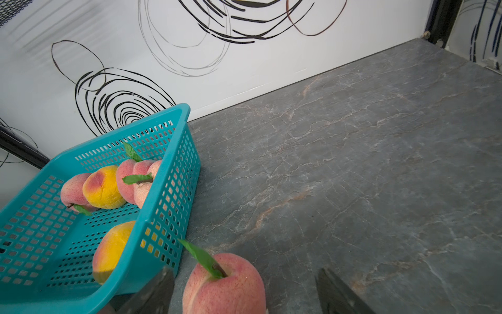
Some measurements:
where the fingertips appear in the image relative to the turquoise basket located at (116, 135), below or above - below
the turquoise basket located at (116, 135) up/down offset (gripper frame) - down: 3.0 cm
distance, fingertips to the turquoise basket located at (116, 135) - 36.2 cm
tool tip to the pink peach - 6.3 cm
